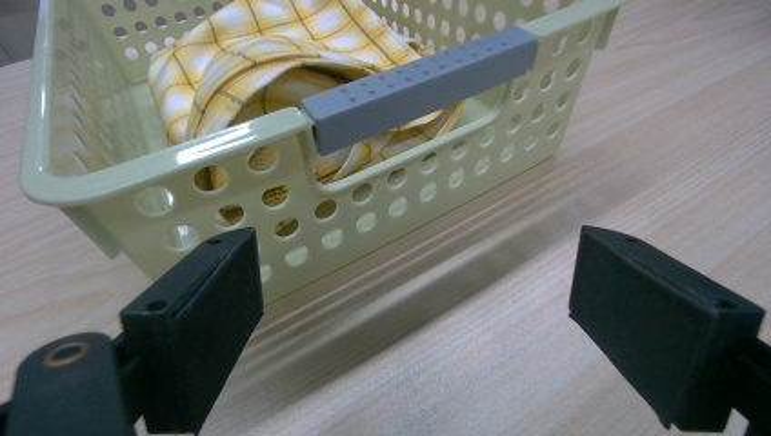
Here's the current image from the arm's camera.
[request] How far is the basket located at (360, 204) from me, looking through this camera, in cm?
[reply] 14.7 cm
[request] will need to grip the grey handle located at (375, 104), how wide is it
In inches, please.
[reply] 0.6 in
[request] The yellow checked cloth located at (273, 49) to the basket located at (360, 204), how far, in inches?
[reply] 3.4 in
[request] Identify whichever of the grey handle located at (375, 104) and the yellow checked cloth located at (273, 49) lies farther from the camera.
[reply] the yellow checked cloth
